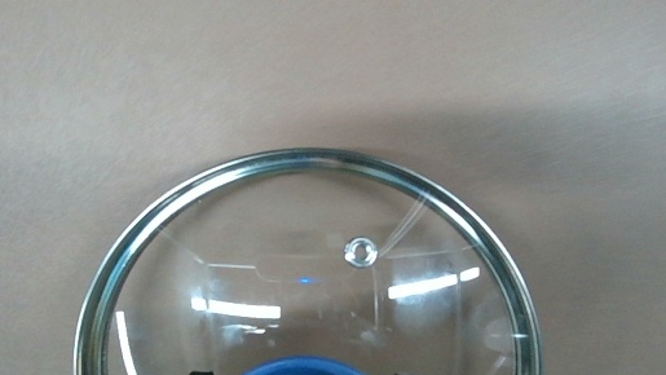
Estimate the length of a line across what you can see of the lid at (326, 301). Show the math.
Physical size: about 16.7 cm
Edges: (90, 290), (533, 312)
Size in the image = sqrt((533 - 90)^2 + (312 - 290)^2) = 444 px
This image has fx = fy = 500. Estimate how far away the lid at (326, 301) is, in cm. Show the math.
Distance = focal length * physical size / size in the image = 500 * 16.7 / 444 = 18.8 cm
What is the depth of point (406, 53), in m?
0.193
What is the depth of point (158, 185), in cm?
19.8
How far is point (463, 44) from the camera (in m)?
0.193
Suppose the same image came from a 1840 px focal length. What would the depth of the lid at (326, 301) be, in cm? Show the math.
Distance = focal length * physical size / size in the image = 1840 * 16.7 / 444 = 69.2 cm
